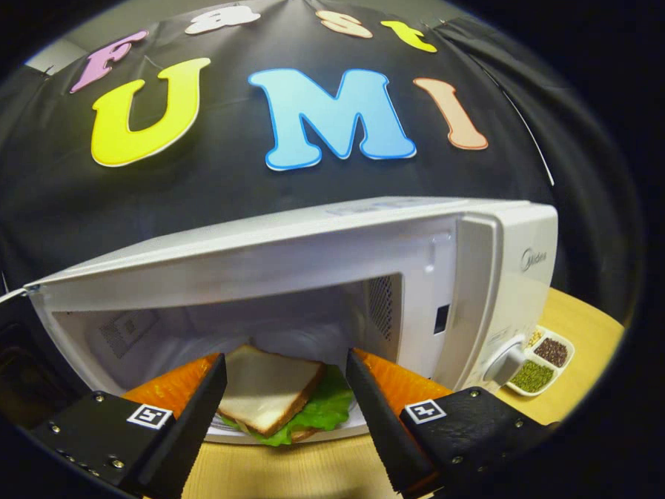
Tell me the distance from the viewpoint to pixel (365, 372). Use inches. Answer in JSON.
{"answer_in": 4.6}
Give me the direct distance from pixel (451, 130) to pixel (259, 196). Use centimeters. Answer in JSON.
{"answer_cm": 53.1}
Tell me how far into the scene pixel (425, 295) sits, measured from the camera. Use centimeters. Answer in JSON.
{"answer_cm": 12.8}
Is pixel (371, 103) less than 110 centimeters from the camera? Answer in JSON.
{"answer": true}
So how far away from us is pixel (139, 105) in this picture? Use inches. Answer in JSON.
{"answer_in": 11.4}
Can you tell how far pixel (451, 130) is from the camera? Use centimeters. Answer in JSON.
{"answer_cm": 50.2}
